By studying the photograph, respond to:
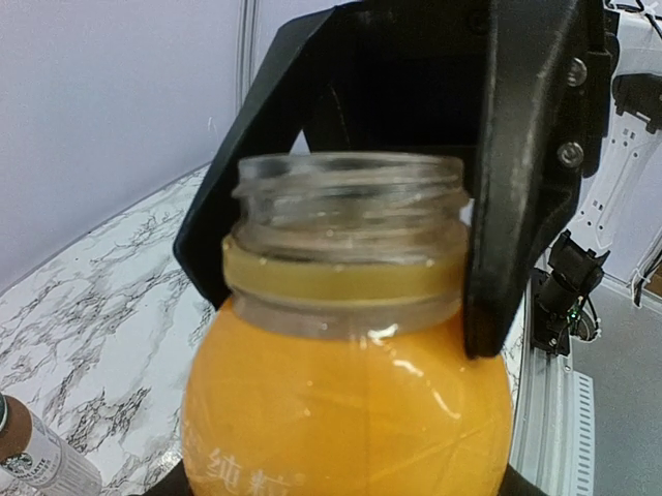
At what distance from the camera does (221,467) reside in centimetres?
5.3

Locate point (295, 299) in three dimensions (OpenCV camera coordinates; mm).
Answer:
(-7, 7, 56)

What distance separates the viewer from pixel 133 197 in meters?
0.61

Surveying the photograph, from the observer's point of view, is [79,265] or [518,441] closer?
[518,441]

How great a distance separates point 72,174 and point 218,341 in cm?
59.9

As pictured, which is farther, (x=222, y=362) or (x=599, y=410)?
(x=599, y=410)

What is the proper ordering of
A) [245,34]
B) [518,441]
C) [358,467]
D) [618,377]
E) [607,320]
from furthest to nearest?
[245,34], [607,320], [618,377], [518,441], [358,467]

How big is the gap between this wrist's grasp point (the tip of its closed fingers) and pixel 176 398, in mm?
305

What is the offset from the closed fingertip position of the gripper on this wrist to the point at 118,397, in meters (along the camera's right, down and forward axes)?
(-0.239, 0.102, 0.214)

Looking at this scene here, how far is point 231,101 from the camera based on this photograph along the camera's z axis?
769mm

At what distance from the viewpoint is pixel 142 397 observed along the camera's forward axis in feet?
1.03

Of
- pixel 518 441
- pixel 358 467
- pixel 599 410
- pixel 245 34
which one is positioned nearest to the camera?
pixel 358 467

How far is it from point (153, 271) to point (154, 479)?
11.83 inches

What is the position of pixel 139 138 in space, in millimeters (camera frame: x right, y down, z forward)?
(-377, -220, 567)

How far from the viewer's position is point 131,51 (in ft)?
1.53

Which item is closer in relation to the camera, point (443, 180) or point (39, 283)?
point (443, 180)

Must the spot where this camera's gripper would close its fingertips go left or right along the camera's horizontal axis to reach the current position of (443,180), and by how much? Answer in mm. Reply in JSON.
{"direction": "right", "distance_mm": 17}

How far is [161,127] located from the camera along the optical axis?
0.61 metres

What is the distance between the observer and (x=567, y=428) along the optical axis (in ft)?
1.11

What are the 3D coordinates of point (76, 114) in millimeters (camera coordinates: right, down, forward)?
(-420, -226, 422)

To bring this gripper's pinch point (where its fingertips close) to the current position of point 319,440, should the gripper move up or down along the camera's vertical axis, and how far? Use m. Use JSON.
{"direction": "up", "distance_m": 0.023}

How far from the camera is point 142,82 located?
1.694 ft

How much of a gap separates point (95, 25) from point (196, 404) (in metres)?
0.62

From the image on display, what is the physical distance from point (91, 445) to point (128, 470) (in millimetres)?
51

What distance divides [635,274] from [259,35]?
101.9 centimetres

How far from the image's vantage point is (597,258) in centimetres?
39.4

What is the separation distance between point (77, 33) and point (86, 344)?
1.507 ft
